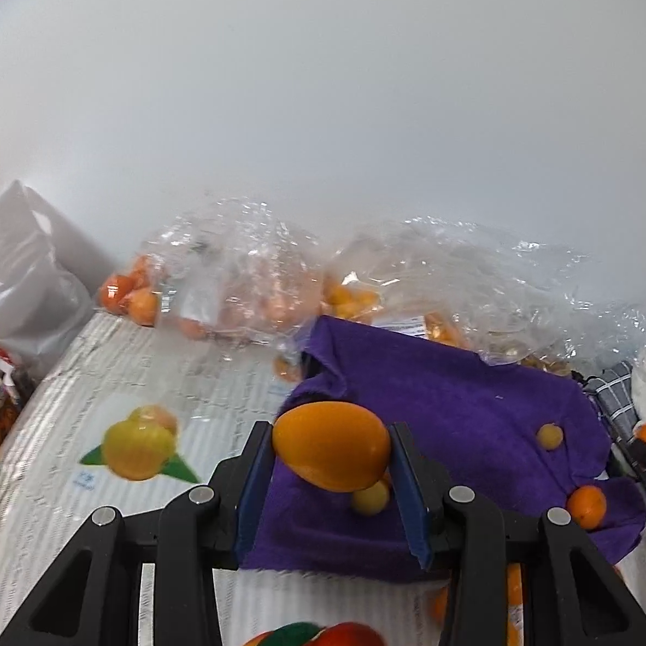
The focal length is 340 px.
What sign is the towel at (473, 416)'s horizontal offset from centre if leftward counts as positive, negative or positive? Negative
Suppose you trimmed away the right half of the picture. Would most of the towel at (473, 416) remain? No
